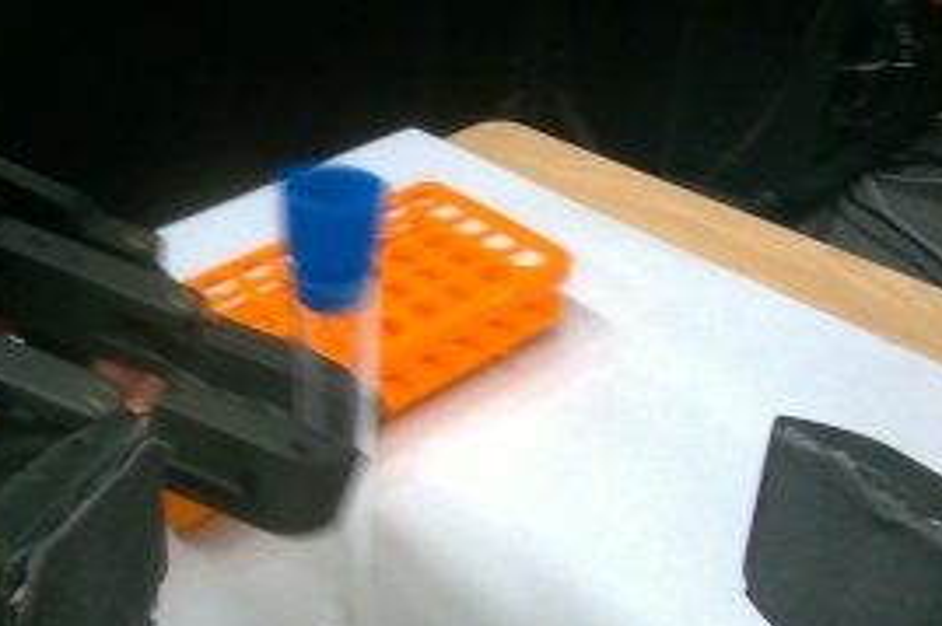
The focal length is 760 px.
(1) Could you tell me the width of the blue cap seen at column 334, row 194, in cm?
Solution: Approximately 1.4 centimeters.
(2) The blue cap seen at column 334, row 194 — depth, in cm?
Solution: Approximately 11.8 centimeters.
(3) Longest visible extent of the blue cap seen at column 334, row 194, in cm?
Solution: Approximately 2.3 centimeters.
